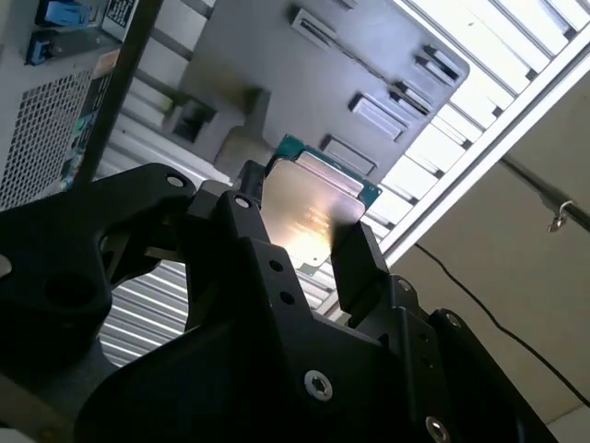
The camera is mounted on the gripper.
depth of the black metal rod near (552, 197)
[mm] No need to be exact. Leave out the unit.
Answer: 530
